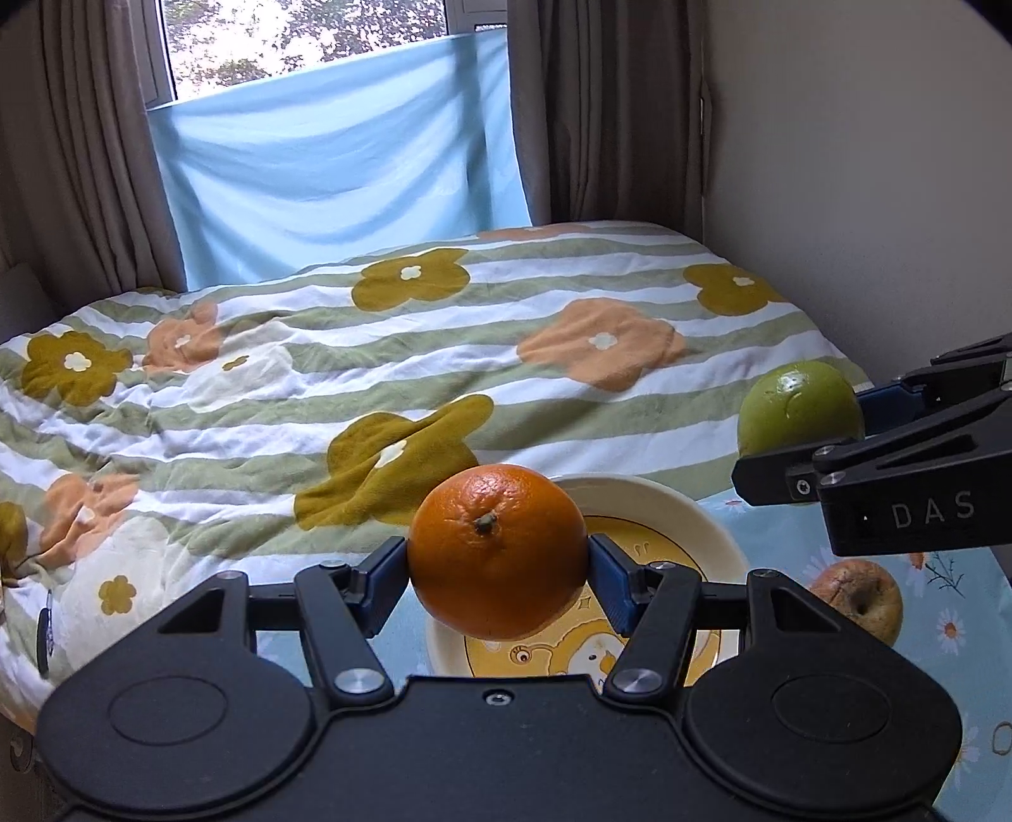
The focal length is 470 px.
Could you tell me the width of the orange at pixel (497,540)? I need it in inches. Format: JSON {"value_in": 2.1}
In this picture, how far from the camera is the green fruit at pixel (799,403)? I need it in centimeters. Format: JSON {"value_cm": 13.6}
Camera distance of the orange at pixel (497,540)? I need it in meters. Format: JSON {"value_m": 0.126}
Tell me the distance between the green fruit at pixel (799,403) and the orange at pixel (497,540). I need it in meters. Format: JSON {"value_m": 0.110}
